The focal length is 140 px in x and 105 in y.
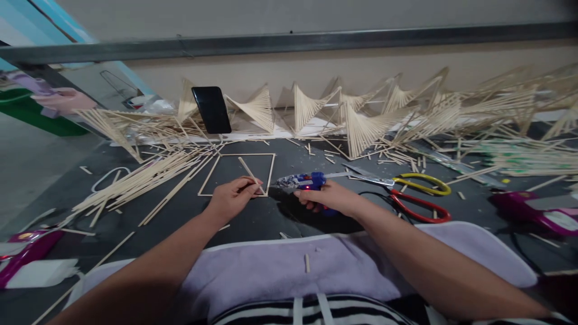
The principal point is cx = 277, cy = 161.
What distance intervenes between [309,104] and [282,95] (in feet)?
0.48

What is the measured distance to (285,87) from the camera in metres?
0.49

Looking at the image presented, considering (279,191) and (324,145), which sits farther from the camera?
(324,145)

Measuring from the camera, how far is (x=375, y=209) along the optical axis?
0.21 metres

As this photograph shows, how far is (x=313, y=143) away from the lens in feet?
1.48

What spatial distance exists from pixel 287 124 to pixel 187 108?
0.33 metres

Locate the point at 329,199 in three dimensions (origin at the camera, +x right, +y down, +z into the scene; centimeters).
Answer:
(8.3, 7.9, 22.6)

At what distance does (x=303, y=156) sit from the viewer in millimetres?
414

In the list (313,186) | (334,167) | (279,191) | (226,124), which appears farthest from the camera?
(226,124)

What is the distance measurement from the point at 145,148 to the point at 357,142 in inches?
25.35

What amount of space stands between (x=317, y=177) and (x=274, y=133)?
30.2cm

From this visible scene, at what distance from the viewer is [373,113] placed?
551 mm

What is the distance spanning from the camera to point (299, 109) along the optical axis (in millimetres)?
442

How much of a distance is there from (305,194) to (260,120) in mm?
339

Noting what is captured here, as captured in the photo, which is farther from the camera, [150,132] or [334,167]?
[150,132]

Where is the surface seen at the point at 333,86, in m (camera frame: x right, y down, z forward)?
(0.187, -0.337, 0.476)

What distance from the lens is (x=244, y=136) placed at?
48.1cm

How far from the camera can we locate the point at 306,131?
48.4cm

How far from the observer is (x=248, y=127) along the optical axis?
51.8cm

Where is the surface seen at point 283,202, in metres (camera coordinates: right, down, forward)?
(0.014, 0.120, 0.319)

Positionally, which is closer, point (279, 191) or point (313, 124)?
point (279, 191)

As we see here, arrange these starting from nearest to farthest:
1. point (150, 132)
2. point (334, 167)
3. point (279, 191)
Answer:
point (279, 191)
point (334, 167)
point (150, 132)

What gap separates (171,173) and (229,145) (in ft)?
0.60
